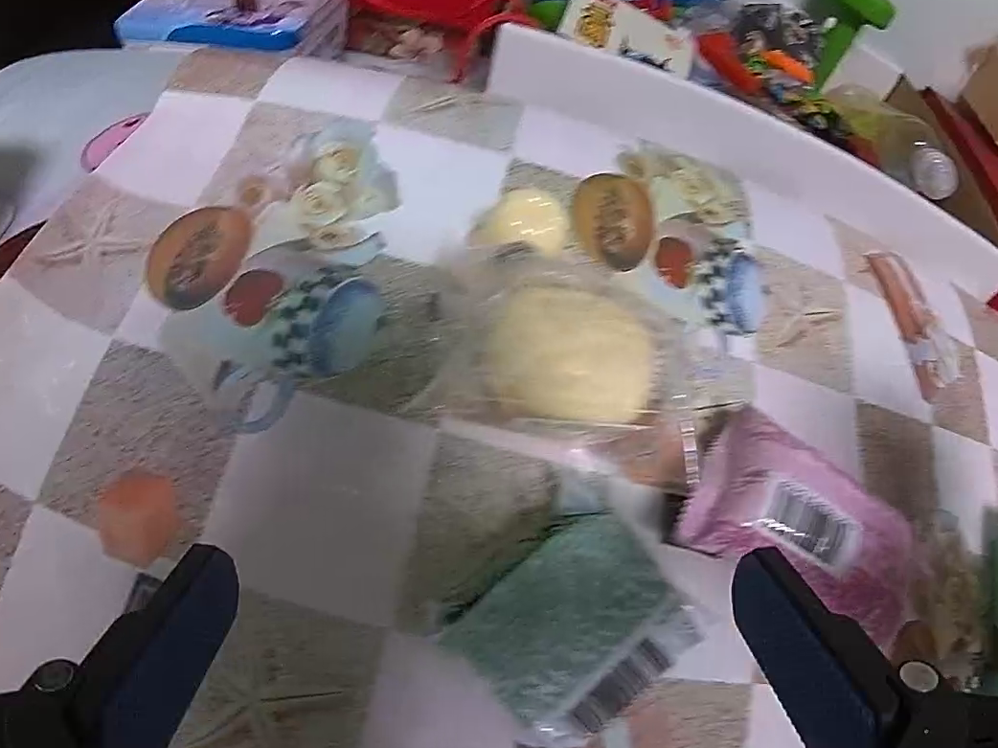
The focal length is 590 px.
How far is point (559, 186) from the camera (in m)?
0.248
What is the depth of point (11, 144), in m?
0.219
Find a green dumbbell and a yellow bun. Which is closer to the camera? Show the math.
Green dumbbell: at (858, 8), depth ≈ 37.8 cm
Yellow bun: at (566, 353), depth ≈ 16.6 cm
Comparison: 16.6 < 37.8
Closer to the camera: yellow bun
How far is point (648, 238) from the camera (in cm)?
24.7
